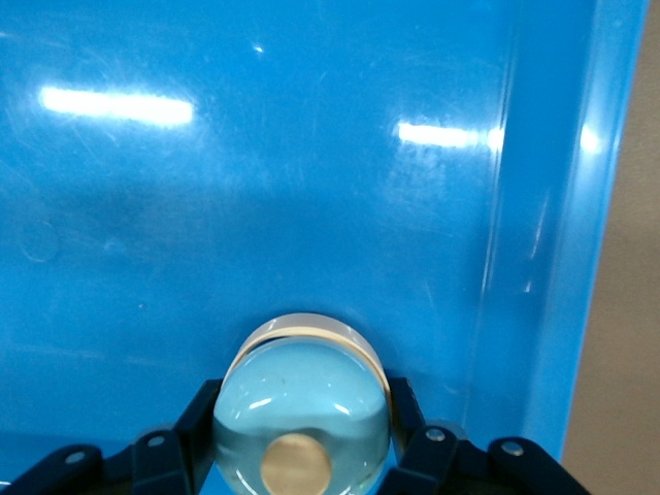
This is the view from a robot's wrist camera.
Input: Distance from camera to the light blue bell: does it exceed 0.2 metres? Return a boolean.
Output: false
Input: What depth would a depth sensor at the camera report for the bright blue tray seen at <310, 186>? A rough figure will do.
Output: about 0.15 metres
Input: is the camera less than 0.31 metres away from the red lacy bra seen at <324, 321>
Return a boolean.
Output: red lacy bra not visible
Input: Tell me the distance from the viewpoint to point <501, 166>. A rough figure will do.
Output: about 0.14 metres
Input: Checking: how far is point <68, 103> from my camera right now? A rough figure will do.
Output: about 0.15 metres
